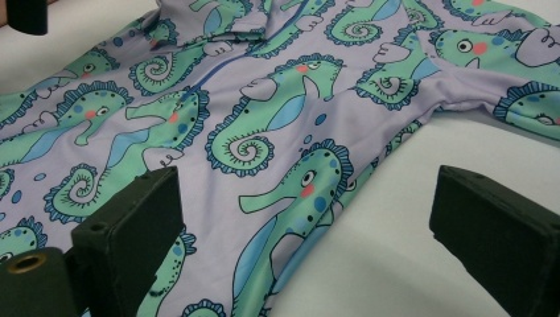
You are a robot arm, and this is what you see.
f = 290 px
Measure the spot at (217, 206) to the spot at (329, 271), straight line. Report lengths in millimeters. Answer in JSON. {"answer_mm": 63}
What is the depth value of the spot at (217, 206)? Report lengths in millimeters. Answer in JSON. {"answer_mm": 147}
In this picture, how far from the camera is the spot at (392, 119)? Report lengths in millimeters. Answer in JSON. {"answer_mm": 158}
